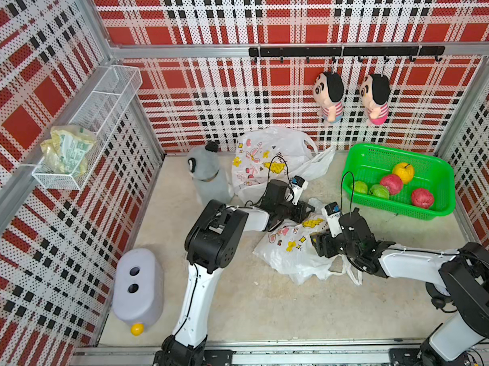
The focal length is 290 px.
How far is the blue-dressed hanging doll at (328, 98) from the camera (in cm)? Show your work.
True span ≈ 16.0 cm
Opposite edges: (328, 72), (328, 123)
Apparent span = 123 - 72 = 51 px
Depth = focal length * true span / apparent span = 290 * 16.0 / 51 = 91.0 cm
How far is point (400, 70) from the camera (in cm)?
100.0
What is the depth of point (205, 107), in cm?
110.9
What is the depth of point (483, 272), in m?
0.515
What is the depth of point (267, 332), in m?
0.807
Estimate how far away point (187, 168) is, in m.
0.937
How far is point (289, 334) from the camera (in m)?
0.801
